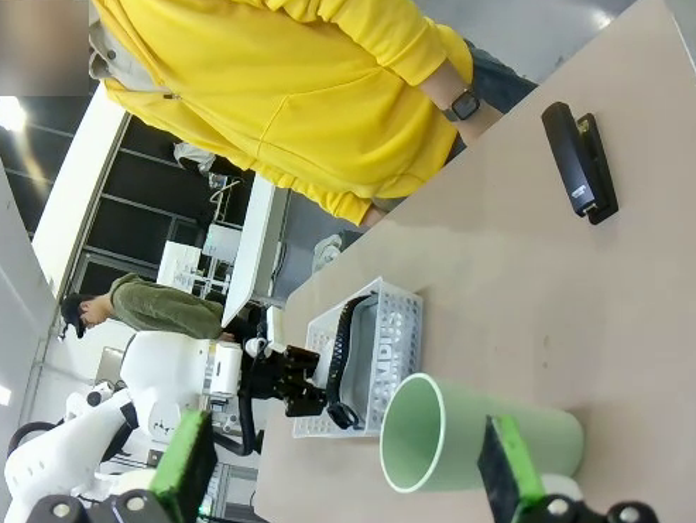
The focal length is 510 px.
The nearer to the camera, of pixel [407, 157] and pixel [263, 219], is pixel [407, 157].
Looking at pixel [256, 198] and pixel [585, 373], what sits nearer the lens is pixel [585, 373].
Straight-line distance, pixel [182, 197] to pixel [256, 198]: 12.6 ft.
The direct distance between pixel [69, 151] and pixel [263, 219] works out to 14.1 ft.
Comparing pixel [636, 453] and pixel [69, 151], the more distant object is pixel [69, 151].
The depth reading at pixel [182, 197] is 19.5 ft.
